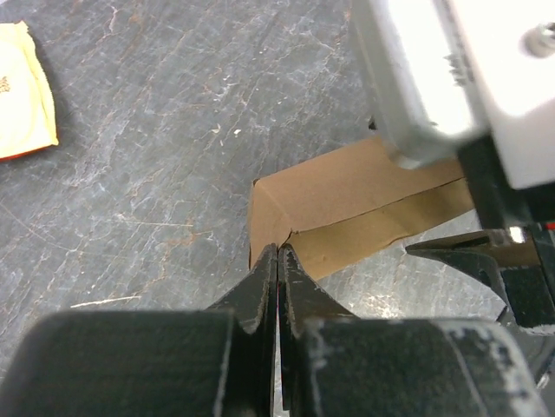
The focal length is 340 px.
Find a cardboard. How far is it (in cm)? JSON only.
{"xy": [342, 204], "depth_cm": 15.5}
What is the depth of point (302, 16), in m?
0.46
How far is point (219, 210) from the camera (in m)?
0.38
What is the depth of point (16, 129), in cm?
35.6
